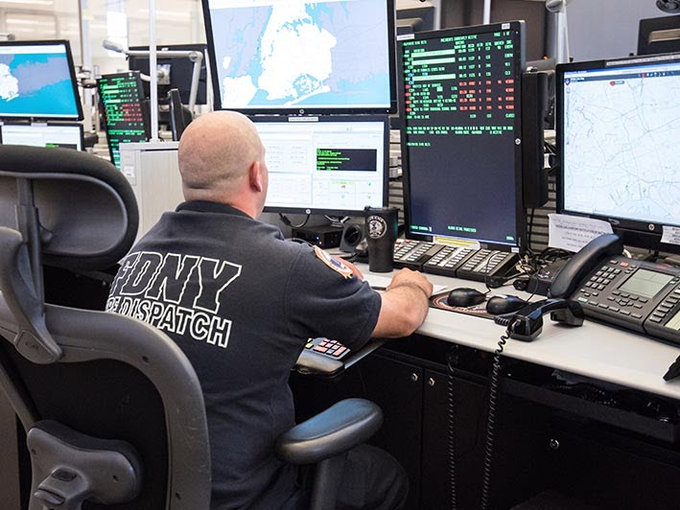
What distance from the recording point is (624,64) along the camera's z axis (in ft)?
4.98

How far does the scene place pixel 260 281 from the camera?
47.0 inches

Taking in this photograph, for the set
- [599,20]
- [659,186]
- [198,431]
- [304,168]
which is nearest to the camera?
[198,431]

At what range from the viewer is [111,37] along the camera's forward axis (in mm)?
6848

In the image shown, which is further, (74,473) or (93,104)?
(93,104)

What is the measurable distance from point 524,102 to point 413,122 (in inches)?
12.6

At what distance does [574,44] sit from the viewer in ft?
9.95

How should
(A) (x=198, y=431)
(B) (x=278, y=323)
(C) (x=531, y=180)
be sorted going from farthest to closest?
1. (C) (x=531, y=180)
2. (B) (x=278, y=323)
3. (A) (x=198, y=431)

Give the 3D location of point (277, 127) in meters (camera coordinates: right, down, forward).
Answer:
(-0.18, -0.36, 2.19)

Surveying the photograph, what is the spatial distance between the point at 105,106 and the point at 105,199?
8.04ft

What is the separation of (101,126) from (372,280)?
3.38 m

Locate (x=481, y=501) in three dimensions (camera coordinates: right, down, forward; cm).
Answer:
(32, 56, 173)

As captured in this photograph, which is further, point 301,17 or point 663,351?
point 301,17

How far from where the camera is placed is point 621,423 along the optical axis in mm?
1254

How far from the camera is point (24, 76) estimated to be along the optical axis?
324 centimetres

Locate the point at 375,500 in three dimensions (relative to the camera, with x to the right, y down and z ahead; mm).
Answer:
(66, 456, 1408)

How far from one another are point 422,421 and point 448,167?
64 centimetres

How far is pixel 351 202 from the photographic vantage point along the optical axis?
211cm

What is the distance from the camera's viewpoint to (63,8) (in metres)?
9.34

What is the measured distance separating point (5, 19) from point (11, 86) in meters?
6.77

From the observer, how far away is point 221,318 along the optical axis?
1.18 meters

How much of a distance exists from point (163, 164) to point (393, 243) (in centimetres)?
79

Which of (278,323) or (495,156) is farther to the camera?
(495,156)
